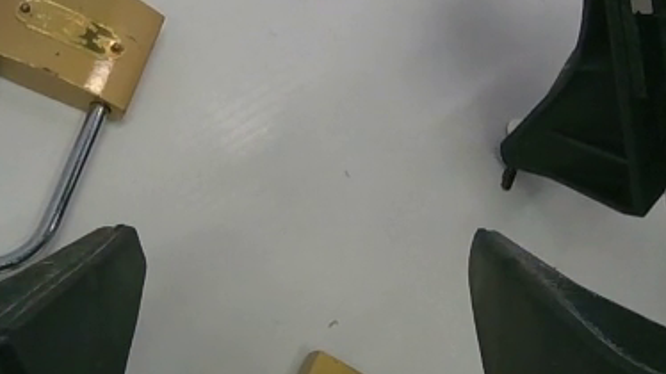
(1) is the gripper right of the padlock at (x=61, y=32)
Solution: Yes
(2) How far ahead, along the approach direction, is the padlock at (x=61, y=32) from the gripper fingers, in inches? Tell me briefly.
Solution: Looking down the gripper's axis, the fingertips are behind the padlock at (x=61, y=32) by 4.1 inches.
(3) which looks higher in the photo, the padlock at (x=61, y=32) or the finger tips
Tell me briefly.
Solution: In the photo, the padlock at (x=61, y=32) appears higher than the finger tips.
